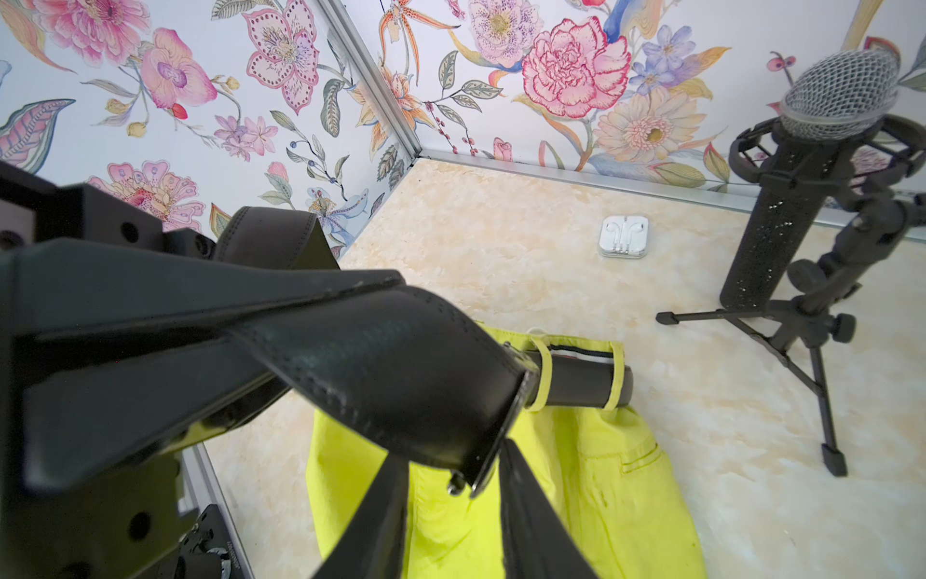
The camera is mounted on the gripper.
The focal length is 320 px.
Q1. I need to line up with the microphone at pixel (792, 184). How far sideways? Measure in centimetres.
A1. That's 23.3 cm to the right.

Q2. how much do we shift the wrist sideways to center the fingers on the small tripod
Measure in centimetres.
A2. For the small tripod: 24.2 cm to the right.

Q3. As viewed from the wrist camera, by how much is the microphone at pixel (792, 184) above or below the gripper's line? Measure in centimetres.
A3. It's 4.2 cm up.

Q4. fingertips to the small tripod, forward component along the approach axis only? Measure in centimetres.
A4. 13.0 cm forward.

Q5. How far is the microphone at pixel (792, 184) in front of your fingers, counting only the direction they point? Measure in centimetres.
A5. The microphone at pixel (792, 184): 16.6 cm.

